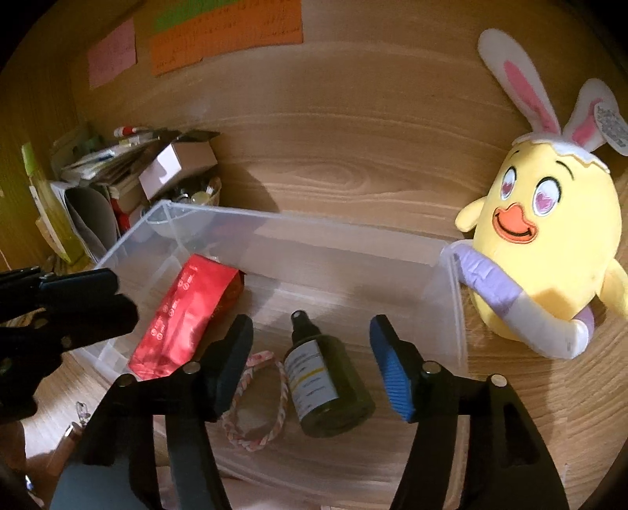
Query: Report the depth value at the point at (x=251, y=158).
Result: 10.6 inches.
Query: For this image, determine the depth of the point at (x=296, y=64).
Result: 7.2 inches.
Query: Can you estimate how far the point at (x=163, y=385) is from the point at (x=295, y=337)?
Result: 4.2 inches.
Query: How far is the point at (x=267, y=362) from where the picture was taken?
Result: 6.3 inches.
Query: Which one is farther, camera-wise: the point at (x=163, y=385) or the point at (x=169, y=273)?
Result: The point at (x=169, y=273).
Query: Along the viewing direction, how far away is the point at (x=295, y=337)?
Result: 6.5 inches.
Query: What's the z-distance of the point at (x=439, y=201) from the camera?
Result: 9.7 inches.
